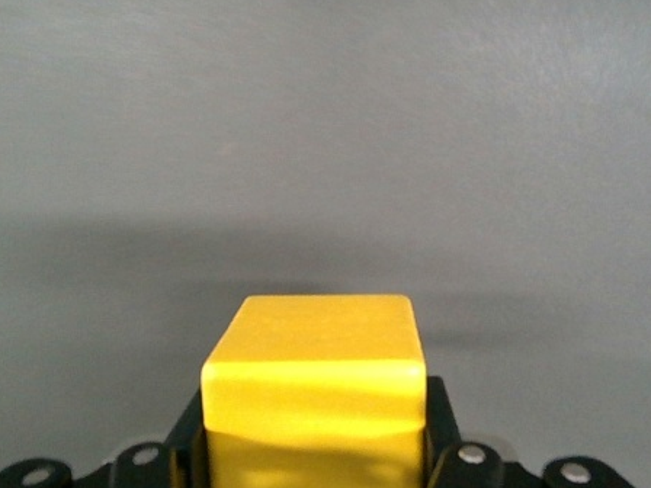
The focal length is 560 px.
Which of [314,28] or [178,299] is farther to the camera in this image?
[178,299]

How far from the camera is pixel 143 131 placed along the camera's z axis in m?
0.253

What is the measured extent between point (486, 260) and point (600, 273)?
5.3 centimetres

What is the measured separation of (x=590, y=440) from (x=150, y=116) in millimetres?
257

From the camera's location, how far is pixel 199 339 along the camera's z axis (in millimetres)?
272

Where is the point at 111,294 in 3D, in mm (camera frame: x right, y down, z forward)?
(-101, 23, 270)

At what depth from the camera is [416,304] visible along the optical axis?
262 millimetres

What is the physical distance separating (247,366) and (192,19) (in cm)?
17.5

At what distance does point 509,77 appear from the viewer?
0.780 ft

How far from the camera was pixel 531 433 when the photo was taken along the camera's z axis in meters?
0.271

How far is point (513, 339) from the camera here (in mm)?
262

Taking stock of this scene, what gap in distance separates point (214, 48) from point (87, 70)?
2.27 inches

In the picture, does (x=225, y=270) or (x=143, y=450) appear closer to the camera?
(x=143, y=450)

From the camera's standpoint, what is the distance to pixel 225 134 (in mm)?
250

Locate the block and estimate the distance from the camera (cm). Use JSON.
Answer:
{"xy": [316, 430], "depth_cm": 12.5}

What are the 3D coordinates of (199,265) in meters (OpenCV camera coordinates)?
(-0.058, 0.009, 0.264)

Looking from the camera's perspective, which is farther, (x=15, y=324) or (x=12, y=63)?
(x=15, y=324)

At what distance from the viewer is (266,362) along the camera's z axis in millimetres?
125
